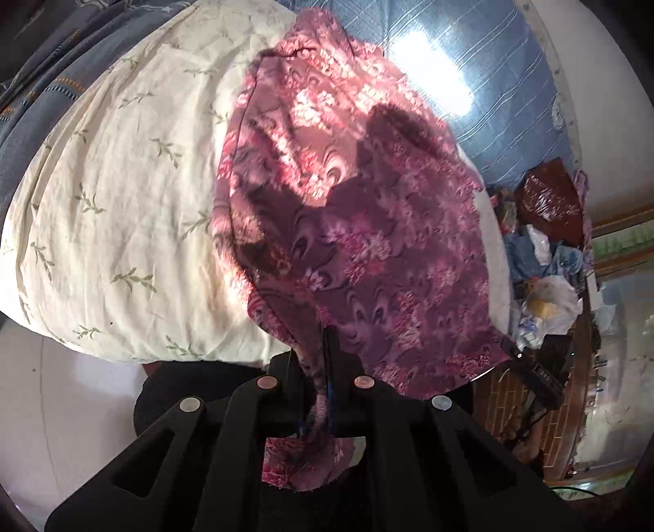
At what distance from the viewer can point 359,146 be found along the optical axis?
8.44 inches

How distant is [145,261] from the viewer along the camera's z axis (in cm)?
11.7

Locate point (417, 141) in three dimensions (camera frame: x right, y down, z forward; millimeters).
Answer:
(143, -181, 307)

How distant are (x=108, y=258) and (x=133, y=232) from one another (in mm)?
21

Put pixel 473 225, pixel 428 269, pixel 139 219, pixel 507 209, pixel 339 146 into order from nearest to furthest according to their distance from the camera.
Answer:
pixel 139 219 < pixel 339 146 < pixel 428 269 < pixel 473 225 < pixel 507 209

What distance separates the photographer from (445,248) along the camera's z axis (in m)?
0.29

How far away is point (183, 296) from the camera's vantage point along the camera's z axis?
0.13 metres

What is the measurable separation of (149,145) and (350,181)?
0.508ft

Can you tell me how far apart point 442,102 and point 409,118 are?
0.808 feet

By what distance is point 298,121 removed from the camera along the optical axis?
179mm

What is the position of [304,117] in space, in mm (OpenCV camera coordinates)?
(-11, -126, 183)

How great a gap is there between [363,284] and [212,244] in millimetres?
118

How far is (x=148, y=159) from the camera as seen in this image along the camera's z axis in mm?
115

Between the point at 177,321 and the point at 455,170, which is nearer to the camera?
the point at 177,321

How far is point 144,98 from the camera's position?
11.0 cm

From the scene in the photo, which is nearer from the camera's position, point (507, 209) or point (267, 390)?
point (267, 390)

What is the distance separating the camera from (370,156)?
0.22 meters

